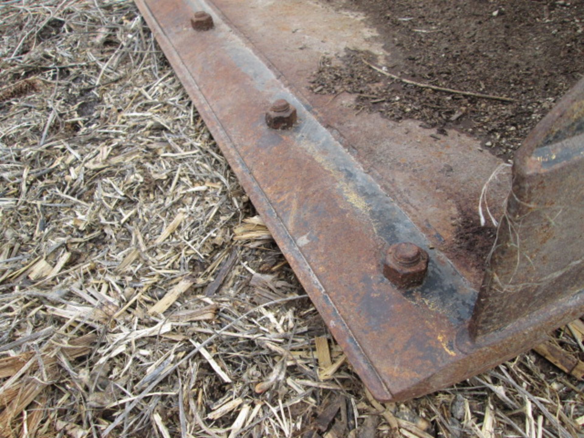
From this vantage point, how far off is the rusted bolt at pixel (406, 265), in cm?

51.7 cm

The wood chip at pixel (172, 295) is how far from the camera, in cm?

63.5 cm

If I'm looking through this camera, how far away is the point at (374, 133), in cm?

63.4 cm

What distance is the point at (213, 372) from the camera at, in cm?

58.1 cm

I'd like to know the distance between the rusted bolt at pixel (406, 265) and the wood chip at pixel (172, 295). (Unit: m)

0.228 m

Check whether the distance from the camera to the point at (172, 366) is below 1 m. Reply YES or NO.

YES

